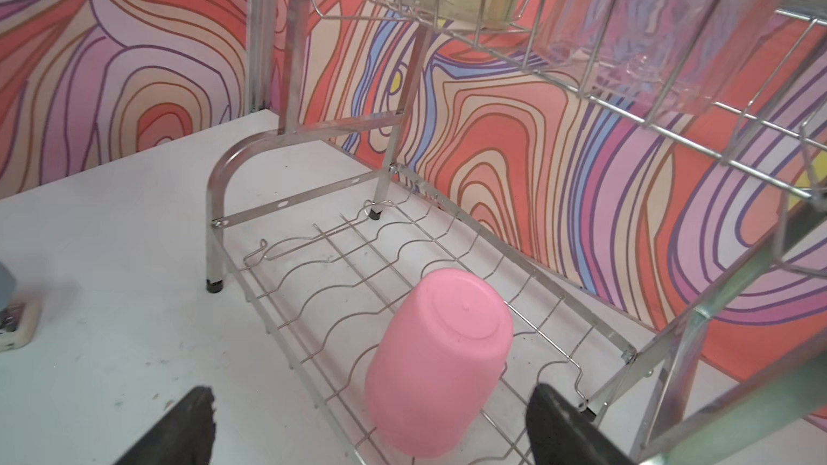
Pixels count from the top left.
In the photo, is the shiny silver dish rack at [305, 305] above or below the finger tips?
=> above
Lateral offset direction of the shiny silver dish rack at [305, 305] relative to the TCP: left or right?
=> left
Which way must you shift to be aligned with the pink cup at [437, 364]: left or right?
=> right
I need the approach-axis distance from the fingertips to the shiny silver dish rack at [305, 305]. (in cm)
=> 22.5
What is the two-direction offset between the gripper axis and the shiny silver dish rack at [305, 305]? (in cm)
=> left 5.8, down 17.3
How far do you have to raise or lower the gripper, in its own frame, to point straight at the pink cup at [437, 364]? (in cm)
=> down 7.6
